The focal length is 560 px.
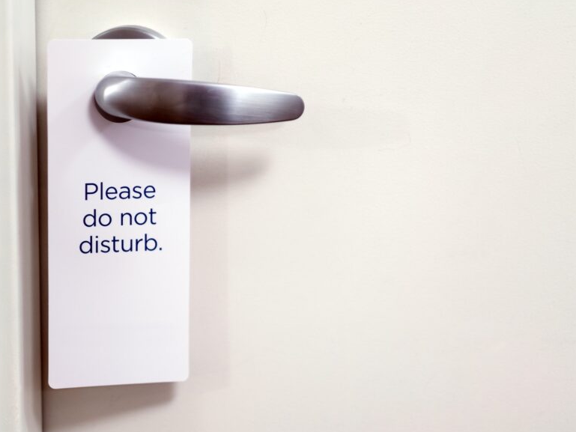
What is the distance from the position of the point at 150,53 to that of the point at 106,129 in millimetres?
49

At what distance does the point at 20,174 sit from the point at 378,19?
23cm

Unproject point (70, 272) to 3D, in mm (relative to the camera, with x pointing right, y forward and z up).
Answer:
(-124, 316, -32)

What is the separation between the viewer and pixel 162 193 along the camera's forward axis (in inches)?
12.6

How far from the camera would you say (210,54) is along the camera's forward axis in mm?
337

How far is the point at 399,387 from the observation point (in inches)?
14.6

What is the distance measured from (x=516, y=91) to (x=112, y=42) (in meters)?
0.25

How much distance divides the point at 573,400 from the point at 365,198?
0.21 metres

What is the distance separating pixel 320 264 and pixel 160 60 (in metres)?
0.16

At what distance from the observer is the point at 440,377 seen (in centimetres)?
37

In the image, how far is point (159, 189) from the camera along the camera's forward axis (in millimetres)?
319

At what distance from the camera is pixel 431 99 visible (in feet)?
1.17

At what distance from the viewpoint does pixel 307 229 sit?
0.35 m

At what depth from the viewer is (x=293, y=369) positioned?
360 millimetres

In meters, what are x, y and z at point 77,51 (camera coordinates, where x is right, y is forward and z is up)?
(-0.11, 0.30, 0.09)

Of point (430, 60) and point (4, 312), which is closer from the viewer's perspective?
point (4, 312)

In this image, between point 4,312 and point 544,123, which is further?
point 544,123

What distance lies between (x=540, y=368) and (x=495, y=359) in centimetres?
3

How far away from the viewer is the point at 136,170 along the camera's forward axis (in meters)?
0.32

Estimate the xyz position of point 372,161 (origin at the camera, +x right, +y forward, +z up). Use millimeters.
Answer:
(54, 356, 35)

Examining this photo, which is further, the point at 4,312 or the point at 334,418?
the point at 334,418
